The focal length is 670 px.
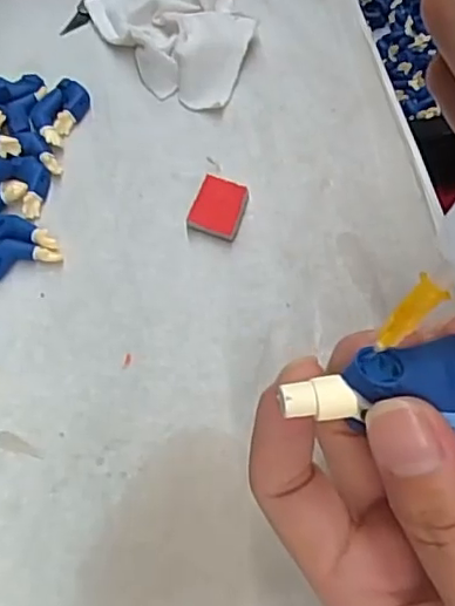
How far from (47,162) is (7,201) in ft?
0.073

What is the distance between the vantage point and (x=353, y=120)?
0.269 meters

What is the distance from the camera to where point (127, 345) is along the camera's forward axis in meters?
0.226

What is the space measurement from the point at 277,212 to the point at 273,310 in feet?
0.131

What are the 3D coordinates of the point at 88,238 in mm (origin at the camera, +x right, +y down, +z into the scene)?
(-52, -24, 246)

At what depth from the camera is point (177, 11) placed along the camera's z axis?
0.942ft

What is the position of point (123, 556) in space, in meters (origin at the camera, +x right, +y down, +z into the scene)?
(-0.029, 0.070, 0.197)

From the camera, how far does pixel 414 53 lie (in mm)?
597

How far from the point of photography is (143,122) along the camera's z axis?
0.271 m

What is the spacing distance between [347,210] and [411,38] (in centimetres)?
44.2

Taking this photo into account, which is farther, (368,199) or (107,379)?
(368,199)

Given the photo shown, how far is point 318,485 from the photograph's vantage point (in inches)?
6.68

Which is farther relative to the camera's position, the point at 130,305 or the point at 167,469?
the point at 130,305

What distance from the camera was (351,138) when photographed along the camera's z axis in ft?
0.866

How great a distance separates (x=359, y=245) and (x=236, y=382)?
6.9 cm

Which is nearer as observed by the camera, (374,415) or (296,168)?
(374,415)

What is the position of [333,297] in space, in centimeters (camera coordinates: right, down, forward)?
(3.7, -0.3, 23.5)

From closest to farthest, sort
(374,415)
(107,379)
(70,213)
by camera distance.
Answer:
(374,415) → (107,379) → (70,213)

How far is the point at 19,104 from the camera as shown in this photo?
0.264 metres

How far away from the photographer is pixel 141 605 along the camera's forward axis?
19.2 cm

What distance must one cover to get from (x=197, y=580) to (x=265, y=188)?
0.135 metres

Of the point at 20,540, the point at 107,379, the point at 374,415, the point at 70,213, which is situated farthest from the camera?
the point at 70,213
